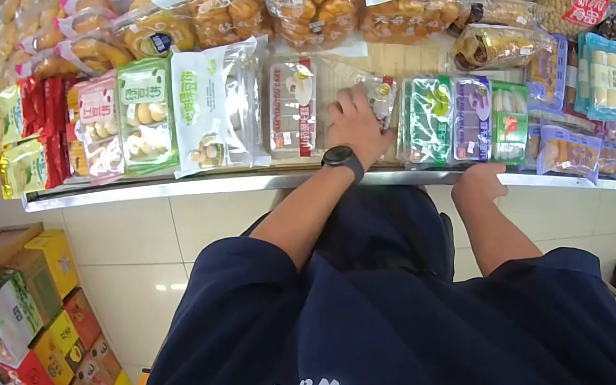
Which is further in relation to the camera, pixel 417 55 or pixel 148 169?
pixel 417 55

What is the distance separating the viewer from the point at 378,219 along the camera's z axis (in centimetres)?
43.4

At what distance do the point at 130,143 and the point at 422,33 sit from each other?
1.646 feet

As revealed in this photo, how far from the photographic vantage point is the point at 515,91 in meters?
0.498

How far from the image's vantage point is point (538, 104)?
19.95 inches

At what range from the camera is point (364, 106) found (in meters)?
0.528

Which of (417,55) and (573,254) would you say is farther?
(417,55)

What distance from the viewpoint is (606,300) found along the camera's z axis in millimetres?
198

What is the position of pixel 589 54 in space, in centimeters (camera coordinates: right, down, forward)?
(53.3, -30.6, 41.4)

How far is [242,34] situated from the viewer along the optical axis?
49.7 cm

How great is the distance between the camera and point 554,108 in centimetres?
50.3

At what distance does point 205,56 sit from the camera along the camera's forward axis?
42.4 cm

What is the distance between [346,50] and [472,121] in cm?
26.3

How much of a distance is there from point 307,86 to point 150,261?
1.406 meters

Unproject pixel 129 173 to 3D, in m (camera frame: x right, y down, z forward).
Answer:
(-0.296, -0.038, 0.475)

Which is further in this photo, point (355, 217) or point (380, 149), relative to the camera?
point (380, 149)

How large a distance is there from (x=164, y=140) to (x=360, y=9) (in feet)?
1.209

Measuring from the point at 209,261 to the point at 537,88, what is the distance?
0.638m

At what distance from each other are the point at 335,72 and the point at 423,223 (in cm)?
31.4

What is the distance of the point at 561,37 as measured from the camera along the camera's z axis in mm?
457

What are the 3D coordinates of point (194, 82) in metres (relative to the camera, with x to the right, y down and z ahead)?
(-0.175, -0.167, 0.449)
